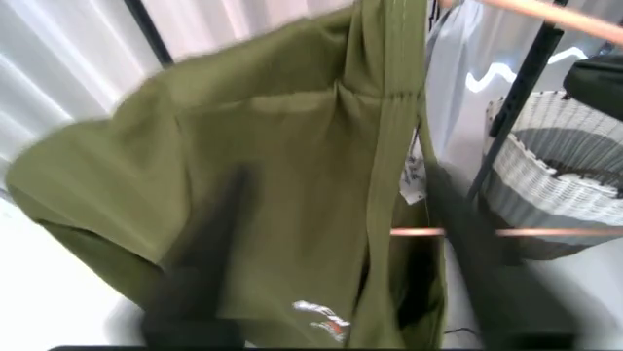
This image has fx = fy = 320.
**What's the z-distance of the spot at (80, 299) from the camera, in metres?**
Looks like 1.196 metres.

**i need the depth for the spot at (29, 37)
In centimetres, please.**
Roughly 104.9 centimetres.

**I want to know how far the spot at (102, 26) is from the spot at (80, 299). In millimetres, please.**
Around 1004 millimetres, point to point.

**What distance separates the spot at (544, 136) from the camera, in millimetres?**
Approximately 1022 millimetres.

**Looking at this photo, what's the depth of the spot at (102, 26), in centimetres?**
The spot at (102, 26) sits about 107.3 centimetres away.

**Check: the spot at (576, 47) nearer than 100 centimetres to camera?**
Nope

